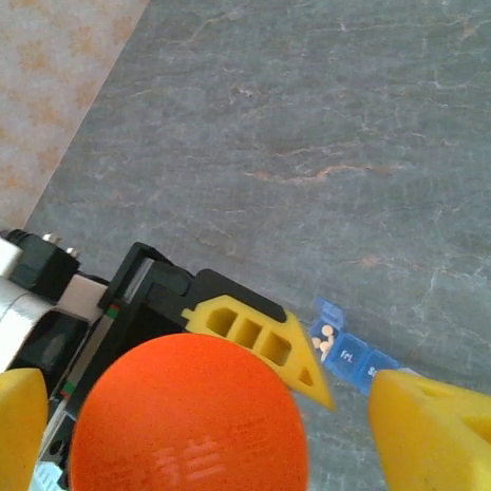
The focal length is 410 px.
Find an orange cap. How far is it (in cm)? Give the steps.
Pixel: (187, 414)
Opposite edges: (80, 412), (298, 412)
Size in pixels = 298 - 80 = 218 px
Actual size ≈ 4.5 cm
Depth = focal length · actual size / size in pixels = 410 · 4.5 / 218 = 8.5 cm
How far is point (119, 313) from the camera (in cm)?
17.2
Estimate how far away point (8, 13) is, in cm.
63.8
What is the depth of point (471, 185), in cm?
38.8
